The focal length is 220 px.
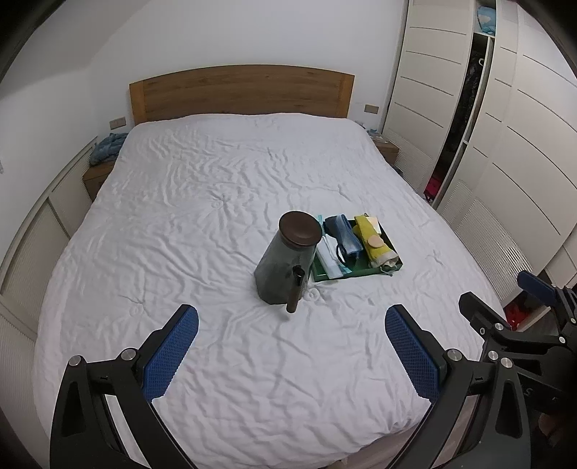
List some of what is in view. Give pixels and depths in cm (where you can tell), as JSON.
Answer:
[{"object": "blue pouch", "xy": [344, 235], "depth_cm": 65.1}, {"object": "green tray", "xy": [395, 249]}, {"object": "bed", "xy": [201, 202], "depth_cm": 77.0}, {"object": "brown lid", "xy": [300, 228], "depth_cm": 41.0}, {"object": "pale folded cloth", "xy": [330, 262], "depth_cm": 58.8}, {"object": "wooden headboard", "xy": [241, 92], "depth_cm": 137.8}]

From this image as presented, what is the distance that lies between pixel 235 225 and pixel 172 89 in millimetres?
1347

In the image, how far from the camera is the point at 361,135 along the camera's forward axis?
4.298ft

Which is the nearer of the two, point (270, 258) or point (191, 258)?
point (270, 258)

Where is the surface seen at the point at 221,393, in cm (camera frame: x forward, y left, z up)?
(35.2, 13.7, -32.2)

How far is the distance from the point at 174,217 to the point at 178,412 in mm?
605

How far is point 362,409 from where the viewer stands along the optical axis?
0.34m

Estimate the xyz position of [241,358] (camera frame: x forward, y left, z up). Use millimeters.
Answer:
(415, 102, -265)

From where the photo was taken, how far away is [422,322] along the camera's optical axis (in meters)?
0.49

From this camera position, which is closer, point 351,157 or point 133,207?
point 133,207

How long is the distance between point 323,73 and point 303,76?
0.16m

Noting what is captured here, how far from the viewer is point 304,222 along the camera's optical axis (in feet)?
1.38

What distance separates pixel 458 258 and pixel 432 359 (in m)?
0.86

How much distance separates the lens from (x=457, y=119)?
1022 mm

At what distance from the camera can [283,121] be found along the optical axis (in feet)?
4.30

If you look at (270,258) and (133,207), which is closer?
(270,258)

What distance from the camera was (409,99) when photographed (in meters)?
1.41

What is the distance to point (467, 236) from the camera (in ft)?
3.41
